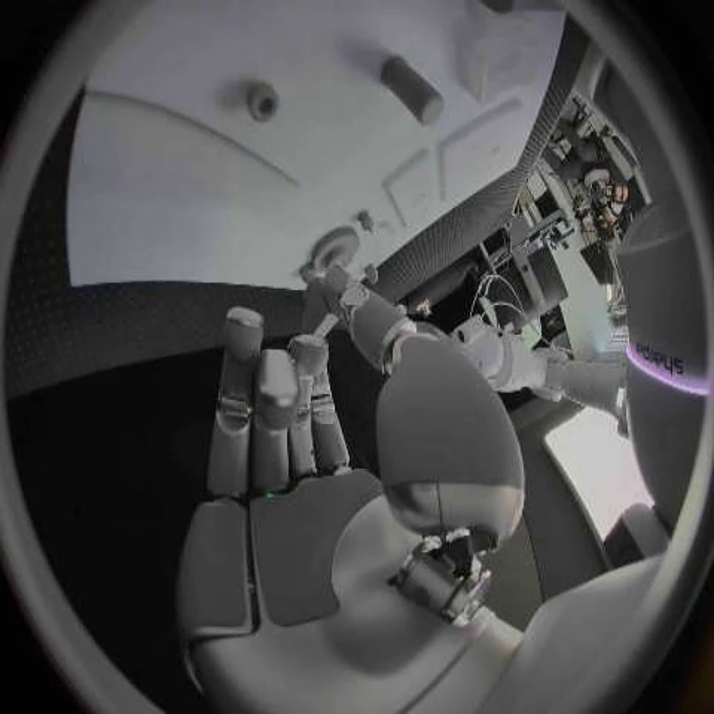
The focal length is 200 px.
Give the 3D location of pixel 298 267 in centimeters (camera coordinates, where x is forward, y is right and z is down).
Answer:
(22.9, -6.4, -8.7)

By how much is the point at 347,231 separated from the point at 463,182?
17.9cm

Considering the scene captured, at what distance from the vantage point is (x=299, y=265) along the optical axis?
0.746 feet

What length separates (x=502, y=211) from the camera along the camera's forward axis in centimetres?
38.6

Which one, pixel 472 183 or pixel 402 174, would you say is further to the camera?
pixel 472 183

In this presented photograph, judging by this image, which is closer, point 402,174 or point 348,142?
point 348,142

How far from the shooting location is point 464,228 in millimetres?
393

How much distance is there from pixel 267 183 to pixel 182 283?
0.355 feet

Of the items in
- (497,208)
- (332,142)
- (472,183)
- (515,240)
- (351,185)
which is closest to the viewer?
(332,142)

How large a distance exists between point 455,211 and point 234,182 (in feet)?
1.15

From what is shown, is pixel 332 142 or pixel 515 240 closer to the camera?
pixel 332 142

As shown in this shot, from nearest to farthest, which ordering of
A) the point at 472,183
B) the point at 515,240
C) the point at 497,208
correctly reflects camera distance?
the point at 472,183 < the point at 497,208 < the point at 515,240

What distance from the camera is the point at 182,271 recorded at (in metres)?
0.13

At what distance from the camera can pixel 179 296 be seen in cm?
15.0

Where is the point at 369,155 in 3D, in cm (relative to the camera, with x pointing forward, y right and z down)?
(12.8, 1.4, -12.6)

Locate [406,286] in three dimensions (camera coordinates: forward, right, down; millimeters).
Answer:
(642, 186, -188)

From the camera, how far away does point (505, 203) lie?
1.115ft

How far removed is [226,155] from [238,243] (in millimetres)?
72

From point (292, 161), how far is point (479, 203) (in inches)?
14.81

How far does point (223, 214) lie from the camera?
112mm

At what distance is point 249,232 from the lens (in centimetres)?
14.1

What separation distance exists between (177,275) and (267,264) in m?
0.09

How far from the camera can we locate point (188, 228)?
100mm
